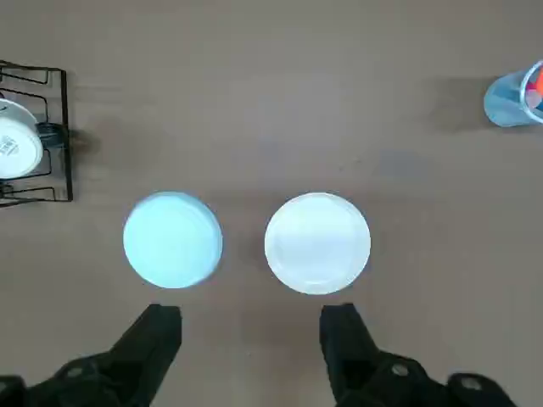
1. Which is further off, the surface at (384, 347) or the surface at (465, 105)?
surface at (384, 347)
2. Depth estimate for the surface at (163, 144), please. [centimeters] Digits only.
57.2
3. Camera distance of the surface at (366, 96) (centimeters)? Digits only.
54.6
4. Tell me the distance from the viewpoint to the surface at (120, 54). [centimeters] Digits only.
54.9
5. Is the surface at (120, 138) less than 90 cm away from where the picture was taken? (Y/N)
Y
